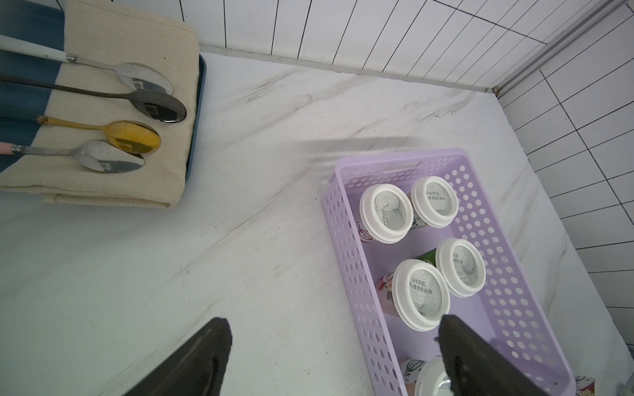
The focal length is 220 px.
The distance from the camera to point 497,268 exceeds that to point 396,234 by 9 cm.
From point 223,21 to point 246,181 it is 24 cm.
Given point 223,21 and point 308,35, the farther one from the lens is point 308,35.
Relative to the camera, point 233,18 sits at a depth of 33 cm.
The range from the camera to point 106,84 is 26 cm.
The distance from the camera to point 246,181 comes out to 30 cm.
